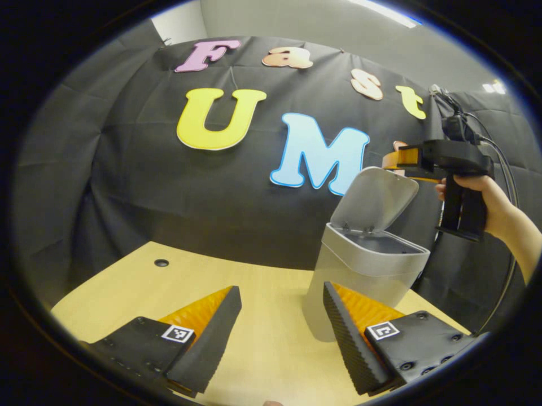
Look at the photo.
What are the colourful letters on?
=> The colourful letters are on a black cloth backdrop.
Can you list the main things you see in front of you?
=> There is a grey bin with its lid open, a light wooden table, colourful letters on a black backdrop, and a hand holding a black and orange gripper.
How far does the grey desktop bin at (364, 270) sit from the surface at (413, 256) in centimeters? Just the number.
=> 12.0
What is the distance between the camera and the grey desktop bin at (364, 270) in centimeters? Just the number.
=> 26.0
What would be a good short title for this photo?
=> Gripper facing an open bin
